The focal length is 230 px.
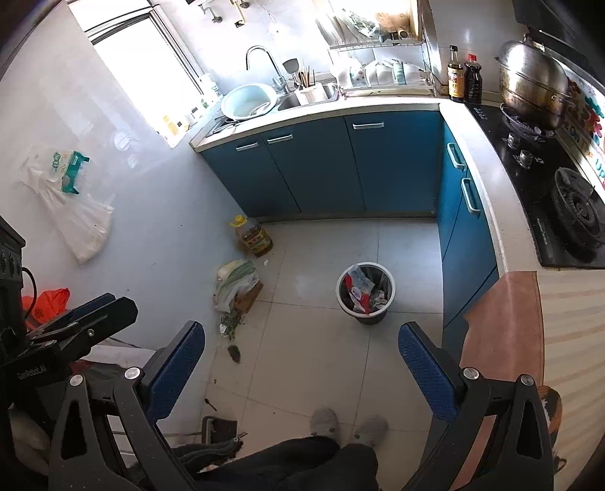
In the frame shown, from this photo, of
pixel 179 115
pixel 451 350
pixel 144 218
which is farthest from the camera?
pixel 179 115

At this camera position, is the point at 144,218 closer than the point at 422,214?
Yes

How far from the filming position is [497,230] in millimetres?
359

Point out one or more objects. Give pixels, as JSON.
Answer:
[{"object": "stove", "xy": [567, 203]}]

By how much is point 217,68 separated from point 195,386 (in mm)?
1989

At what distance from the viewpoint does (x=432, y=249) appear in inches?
45.67

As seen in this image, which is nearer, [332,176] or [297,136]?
[297,136]

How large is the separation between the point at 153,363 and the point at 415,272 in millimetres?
1261

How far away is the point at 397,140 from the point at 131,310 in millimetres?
1057

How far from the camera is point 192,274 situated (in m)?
1.176

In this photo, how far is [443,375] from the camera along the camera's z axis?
6.9 cm

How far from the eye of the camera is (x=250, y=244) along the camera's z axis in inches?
57.51

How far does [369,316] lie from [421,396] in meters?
0.499

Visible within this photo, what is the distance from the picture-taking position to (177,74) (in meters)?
0.956

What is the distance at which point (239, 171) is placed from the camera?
1.250 m

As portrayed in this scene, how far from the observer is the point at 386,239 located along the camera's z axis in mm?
1299

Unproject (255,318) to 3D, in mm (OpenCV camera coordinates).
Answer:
(-266, 360, 1344)

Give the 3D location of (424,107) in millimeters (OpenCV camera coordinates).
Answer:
(486, -586, 684)
